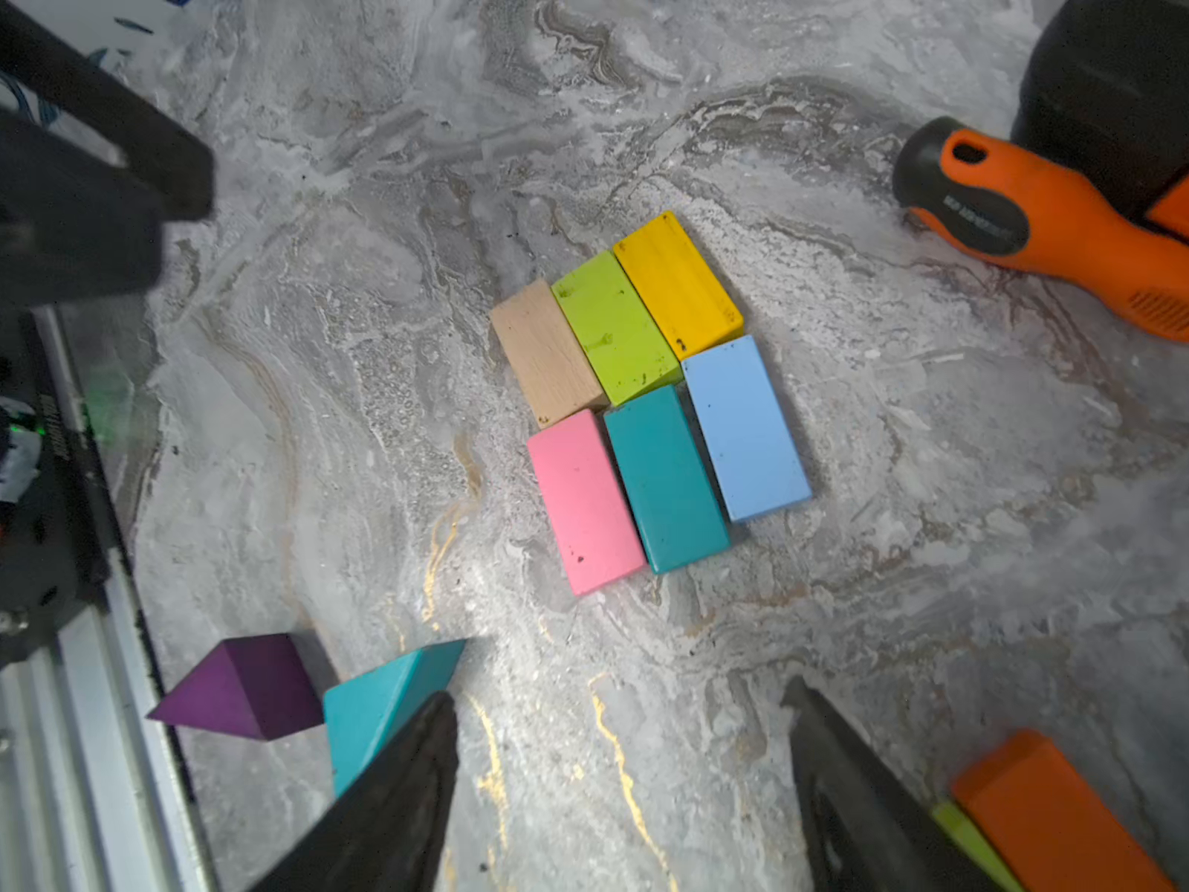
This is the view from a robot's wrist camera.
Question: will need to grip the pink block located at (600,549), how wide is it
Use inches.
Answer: roughly 1.0 in

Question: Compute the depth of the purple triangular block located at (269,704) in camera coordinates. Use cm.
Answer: roughly 16.9 cm

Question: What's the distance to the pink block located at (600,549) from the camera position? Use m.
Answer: roughly 0.146 m

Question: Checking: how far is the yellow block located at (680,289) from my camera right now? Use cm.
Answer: roughly 15.8 cm

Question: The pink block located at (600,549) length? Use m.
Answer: roughly 0.050 m

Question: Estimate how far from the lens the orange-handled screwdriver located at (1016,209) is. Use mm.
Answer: roughly 128 mm

